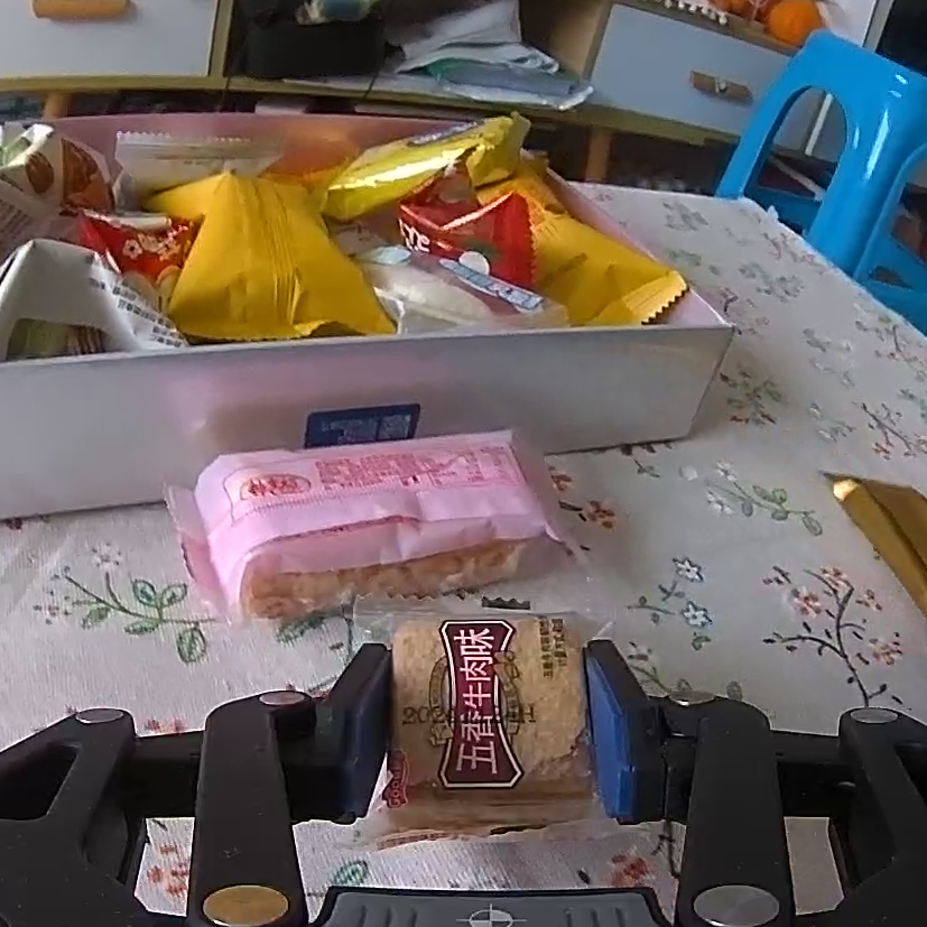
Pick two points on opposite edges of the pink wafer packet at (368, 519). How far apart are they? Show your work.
Physical size ≈ 3.6 cm
Opposite edges: (358, 444), (379, 596)
Apparent size = √((379 − 358)² + (596 − 444)²) = 153 px
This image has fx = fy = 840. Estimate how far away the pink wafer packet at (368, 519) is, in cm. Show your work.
Distance = focal length × physical size ÷ apparent size = 840 × 3.6 ÷ 153 = 19.8 cm
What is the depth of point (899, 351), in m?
0.42
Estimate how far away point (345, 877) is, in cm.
14.3
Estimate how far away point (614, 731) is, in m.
0.10
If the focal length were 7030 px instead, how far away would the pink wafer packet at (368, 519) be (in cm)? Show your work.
Distance = focal length × physical size ÷ apparent size = 7030 × 3.6 ÷ 153 = 165.4 cm
